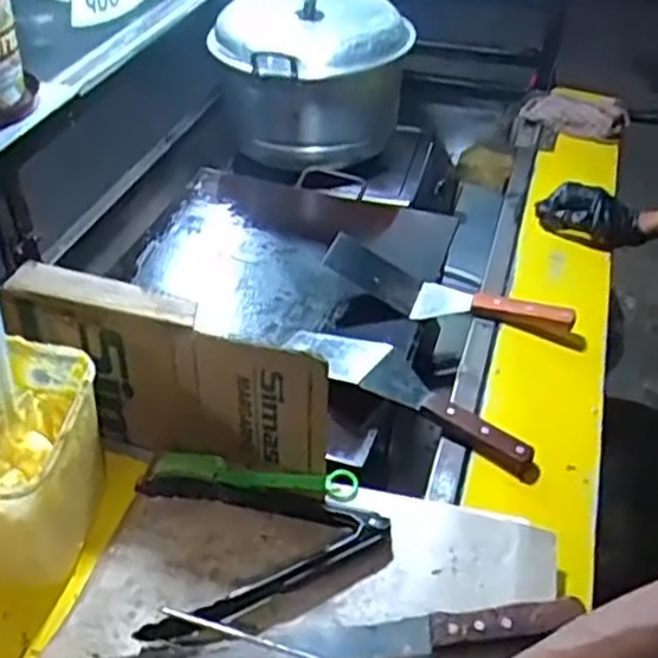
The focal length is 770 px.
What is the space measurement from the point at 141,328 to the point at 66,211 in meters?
0.92

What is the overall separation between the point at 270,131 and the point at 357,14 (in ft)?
0.79

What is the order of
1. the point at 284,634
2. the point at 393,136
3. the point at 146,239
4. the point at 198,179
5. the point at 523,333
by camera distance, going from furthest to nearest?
the point at 393,136 → the point at 198,179 → the point at 146,239 → the point at 523,333 → the point at 284,634

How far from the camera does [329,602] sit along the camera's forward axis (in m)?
0.64

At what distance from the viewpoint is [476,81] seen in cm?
160.2

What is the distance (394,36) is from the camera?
121.0cm

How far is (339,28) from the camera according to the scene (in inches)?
49.41

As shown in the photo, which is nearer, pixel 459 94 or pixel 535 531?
pixel 535 531

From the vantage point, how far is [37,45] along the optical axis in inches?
52.25

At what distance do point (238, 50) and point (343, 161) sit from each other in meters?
0.24

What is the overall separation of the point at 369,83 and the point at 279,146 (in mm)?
174

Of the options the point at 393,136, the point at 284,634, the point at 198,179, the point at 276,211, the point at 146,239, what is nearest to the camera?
the point at 284,634

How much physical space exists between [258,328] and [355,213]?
44.4 cm

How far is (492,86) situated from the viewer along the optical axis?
5.209ft

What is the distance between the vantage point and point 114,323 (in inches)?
27.45

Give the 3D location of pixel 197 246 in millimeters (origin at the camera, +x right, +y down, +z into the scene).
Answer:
(-188, -117, 1082)

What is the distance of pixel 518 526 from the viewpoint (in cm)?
69.4

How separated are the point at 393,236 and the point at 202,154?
1.589 feet

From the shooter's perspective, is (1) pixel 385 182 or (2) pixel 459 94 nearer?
(1) pixel 385 182

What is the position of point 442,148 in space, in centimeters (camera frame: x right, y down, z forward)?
(23.1, -37.1, 159.3)

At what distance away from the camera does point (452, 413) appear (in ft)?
2.64

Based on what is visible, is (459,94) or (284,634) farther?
(459,94)

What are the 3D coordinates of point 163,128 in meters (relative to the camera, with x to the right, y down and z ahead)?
(-0.297, -0.361, 1.365)
